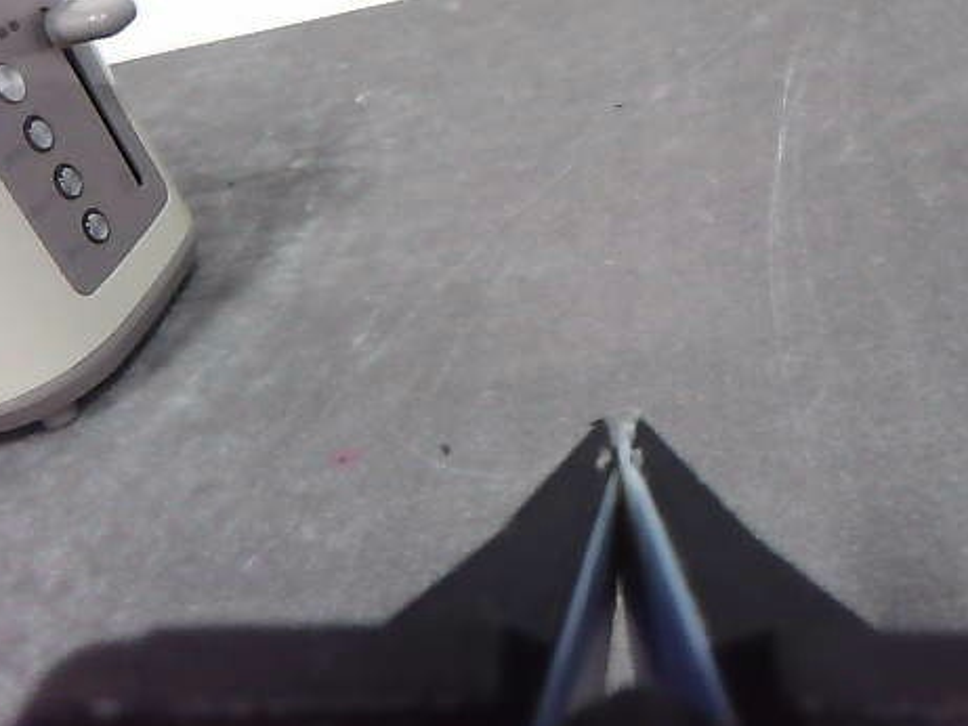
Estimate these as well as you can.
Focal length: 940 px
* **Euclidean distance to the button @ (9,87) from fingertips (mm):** 326
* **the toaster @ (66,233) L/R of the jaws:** left
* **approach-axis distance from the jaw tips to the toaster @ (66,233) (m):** 0.24
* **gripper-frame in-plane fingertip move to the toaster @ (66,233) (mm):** left by 211 / down by 48
